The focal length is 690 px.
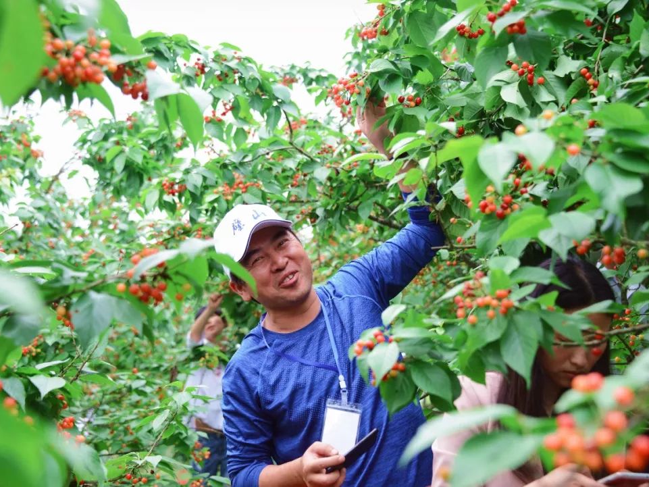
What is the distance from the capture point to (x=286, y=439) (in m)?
2.75

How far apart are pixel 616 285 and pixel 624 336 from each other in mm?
1003

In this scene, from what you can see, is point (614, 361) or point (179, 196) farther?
point (179, 196)

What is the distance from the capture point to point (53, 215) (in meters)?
6.39

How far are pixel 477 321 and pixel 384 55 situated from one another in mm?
1620

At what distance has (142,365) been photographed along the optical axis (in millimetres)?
6809

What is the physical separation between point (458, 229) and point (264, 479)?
1291mm

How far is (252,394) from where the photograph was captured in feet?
9.11

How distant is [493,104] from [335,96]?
0.99 meters

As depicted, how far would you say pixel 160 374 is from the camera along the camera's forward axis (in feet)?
21.5

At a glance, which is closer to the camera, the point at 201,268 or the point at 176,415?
the point at 201,268

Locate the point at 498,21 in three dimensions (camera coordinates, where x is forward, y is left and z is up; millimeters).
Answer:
(1790, -450, 574)

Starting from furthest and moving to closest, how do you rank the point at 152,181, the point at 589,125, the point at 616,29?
1. the point at 152,181
2. the point at 616,29
3. the point at 589,125

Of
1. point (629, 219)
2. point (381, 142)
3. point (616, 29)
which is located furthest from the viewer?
point (381, 142)

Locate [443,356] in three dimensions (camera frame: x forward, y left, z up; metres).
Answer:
(1.77, -0.30, -0.29)

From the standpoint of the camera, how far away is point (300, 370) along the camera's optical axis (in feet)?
8.94

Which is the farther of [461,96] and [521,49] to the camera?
[461,96]

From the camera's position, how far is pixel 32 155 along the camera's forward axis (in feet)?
23.5

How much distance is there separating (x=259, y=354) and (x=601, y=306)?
1.57m

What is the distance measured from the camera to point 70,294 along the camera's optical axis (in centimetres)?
152

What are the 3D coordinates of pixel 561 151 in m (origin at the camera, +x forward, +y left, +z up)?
(1.43, -0.49, 0.19)

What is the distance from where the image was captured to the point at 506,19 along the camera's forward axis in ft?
5.87

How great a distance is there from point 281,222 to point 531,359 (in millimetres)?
1631
